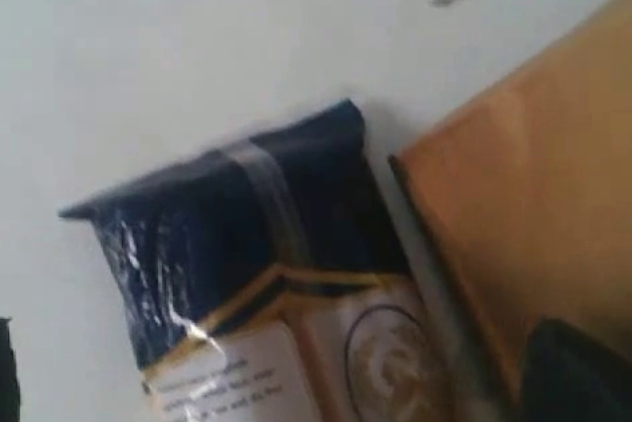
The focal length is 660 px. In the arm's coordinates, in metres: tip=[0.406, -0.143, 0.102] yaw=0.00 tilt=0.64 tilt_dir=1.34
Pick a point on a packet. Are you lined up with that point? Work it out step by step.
Packet: pixel (289, 361)
Where the gripper would land if lowered vertically: (239, 366)
Error right in the image ≈ 0.013 m
Error up in the image ≈ 0.002 m
Image right, in the arm's axes = (cos(yaw), sin(yaw)) = (cos(0.00), sin(0.00)) = (1.000, 0.000)
Image up, in the arm's axes = (-sin(yaw), cos(yaw)) = (0.000, 1.000)
Move = error right * image right + error up * image up = 0.013 * (1.000, 0.000) + 0.002 * (0.000, 1.000) = (0.013, 0.002) m
New position = tip + move = (0.406, -0.143) + (0.013, 0.002) = (0.419, -0.141) m
Length of the move = sqrt(0.013^2 + 0.002^2) = 0.013 m
Lined up (within 0.02 m)? 0.013 < 0.02, so yes
